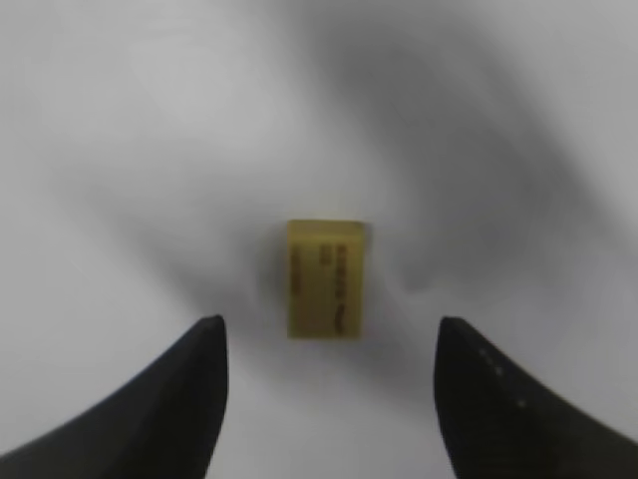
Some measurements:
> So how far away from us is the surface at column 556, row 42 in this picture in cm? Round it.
12
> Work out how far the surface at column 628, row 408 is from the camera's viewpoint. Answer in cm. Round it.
16
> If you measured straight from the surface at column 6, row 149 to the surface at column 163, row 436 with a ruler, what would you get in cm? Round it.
10
